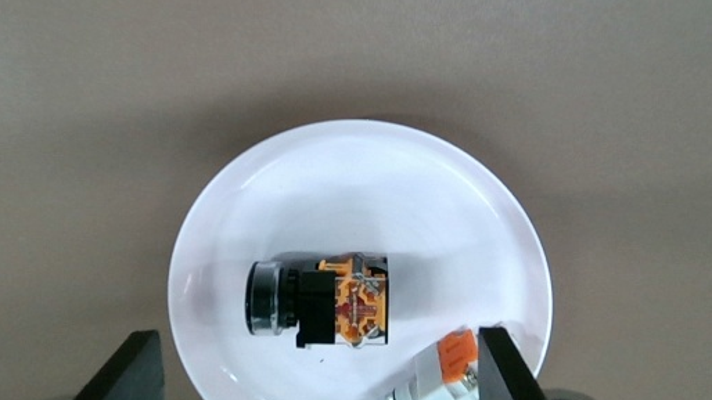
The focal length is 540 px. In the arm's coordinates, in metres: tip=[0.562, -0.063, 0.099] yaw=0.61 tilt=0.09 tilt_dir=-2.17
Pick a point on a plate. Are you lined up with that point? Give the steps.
Plate: at (338, 186)
Going straight down, the gripper lands at: (349, 232)
Error right in the picture: about -0.005 m
Error up in the picture: about 0.024 m
Picture right, in the arm's axes = (cos(yaw), sin(yaw)) = (cos(0.61), sin(0.61)) = (0.820, 0.573)
Picture up, in the arm's axes = (-sin(yaw), cos(yaw)) = (-0.573, 0.820)
Move = error right * picture right + error up * picture up = -0.005 * (0.820, 0.573) + 0.024 * (-0.573, 0.820) = (-0.018, 0.017) m
Target = tip + move = (0.562, -0.063) + (-0.018, 0.017) = (0.544, -0.046) m
Length of the move = sqrt((-0.018)^2 + 0.017^2) = 0.025 m
Lined up (within 0.02 m)? 0.025 >= 0.02, so no
